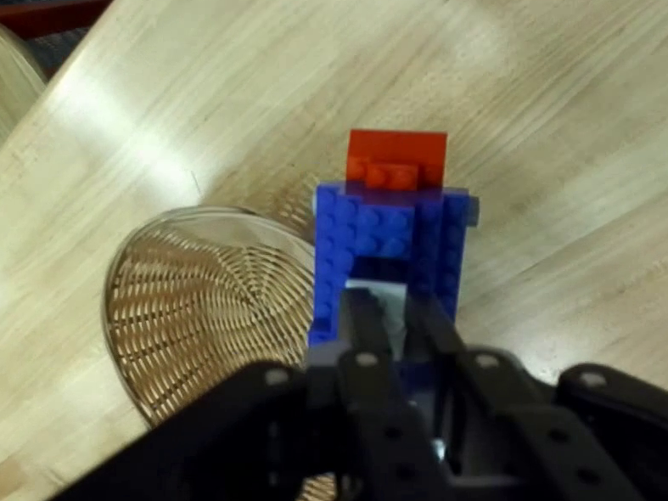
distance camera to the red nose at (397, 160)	7.7 in
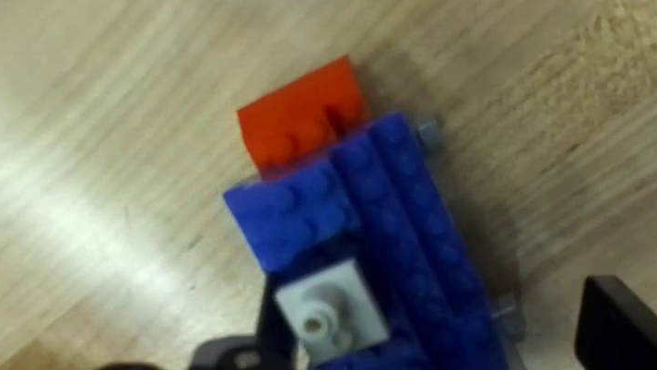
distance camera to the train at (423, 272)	6.0 in
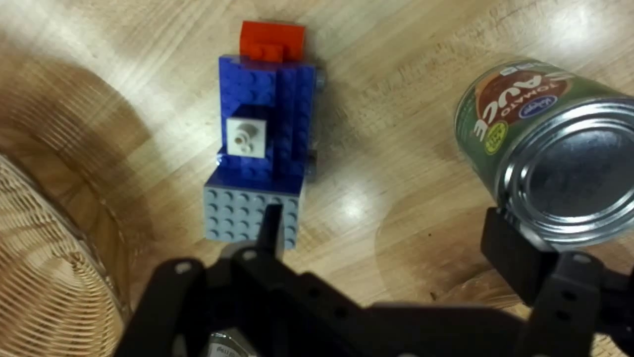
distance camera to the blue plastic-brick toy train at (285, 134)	7.2 in
